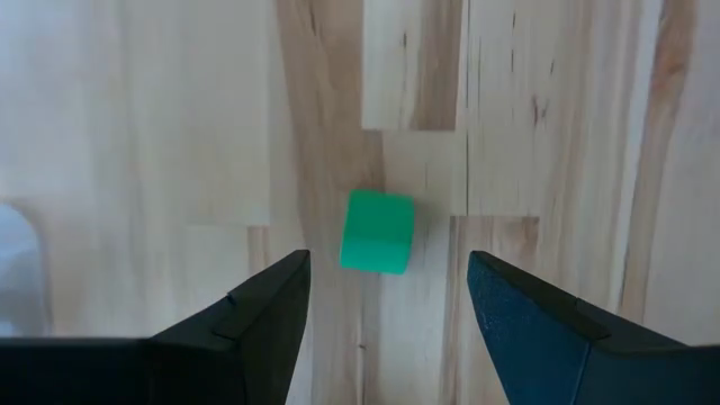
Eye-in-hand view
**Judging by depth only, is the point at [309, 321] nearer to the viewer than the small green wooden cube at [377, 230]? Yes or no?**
No.

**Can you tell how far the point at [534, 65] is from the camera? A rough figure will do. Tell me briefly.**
I'd say 17 cm.

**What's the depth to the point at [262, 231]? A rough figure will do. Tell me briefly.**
Estimated at 18 cm.

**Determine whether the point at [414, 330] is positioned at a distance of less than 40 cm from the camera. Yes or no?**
Yes.

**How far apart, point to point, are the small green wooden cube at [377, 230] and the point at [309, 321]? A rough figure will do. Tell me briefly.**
roughly 7 cm

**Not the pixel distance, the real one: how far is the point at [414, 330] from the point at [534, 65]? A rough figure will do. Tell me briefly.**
approx 14 cm

